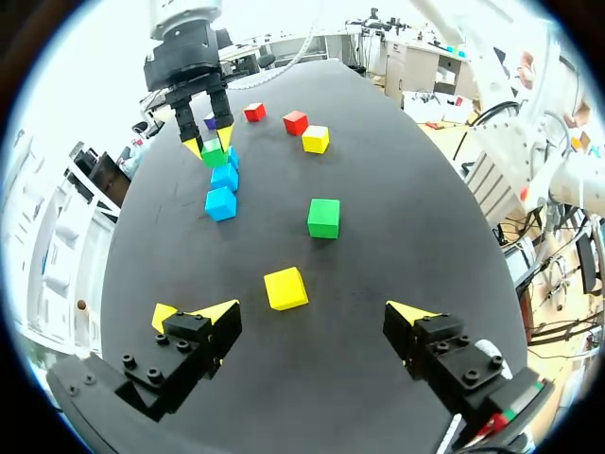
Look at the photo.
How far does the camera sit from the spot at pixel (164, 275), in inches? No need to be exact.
Close to 9 inches.
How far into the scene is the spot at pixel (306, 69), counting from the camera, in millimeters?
Roughly 514 millimeters from the viewpoint.
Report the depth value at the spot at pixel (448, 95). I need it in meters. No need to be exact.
I'd say 1.38 meters.
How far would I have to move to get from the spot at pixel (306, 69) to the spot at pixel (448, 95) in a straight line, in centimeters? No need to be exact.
Roughly 197 centimeters in a straight line.
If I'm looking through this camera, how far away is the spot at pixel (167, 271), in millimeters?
Roughly 218 millimeters from the viewpoint.
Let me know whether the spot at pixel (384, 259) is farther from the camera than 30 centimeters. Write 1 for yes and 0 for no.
0
